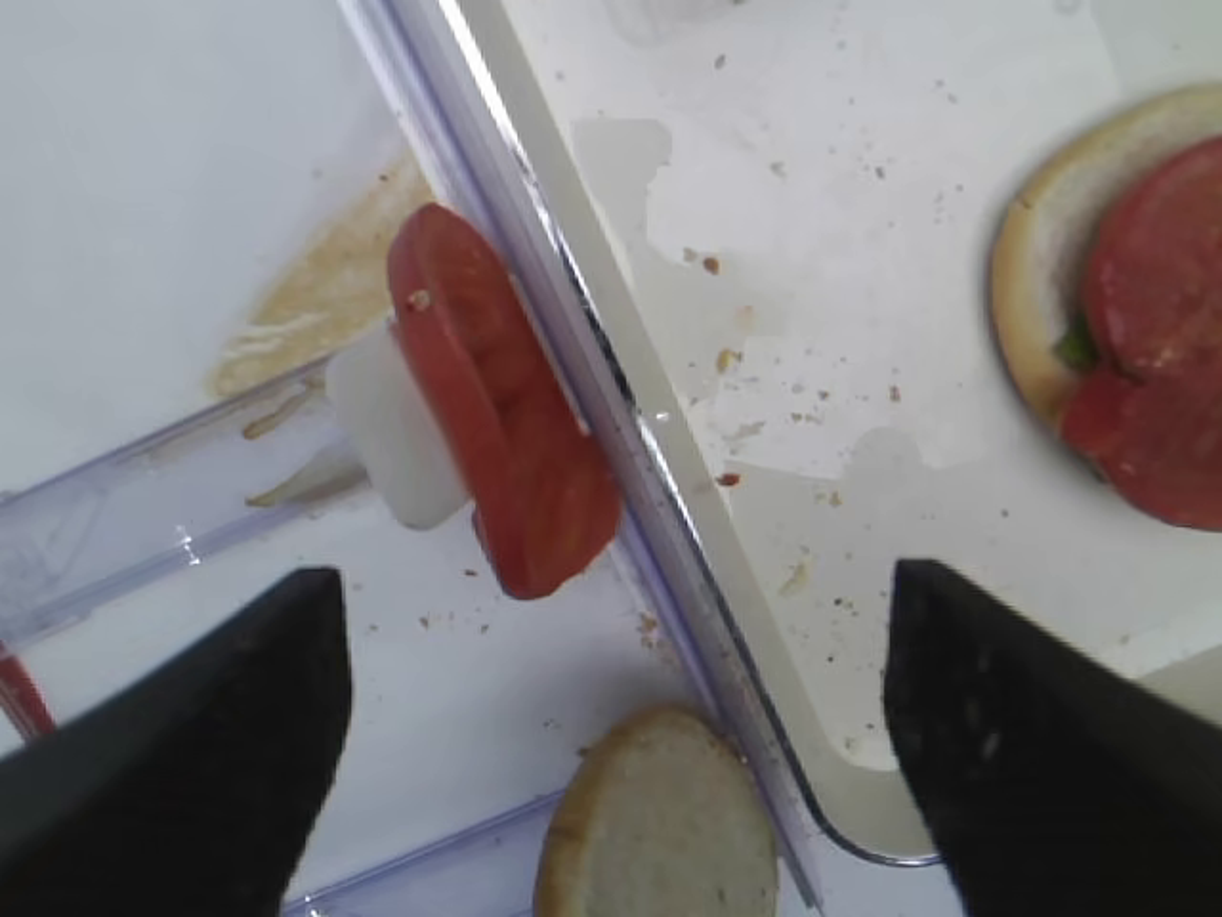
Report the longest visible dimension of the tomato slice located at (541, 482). 86 mm.
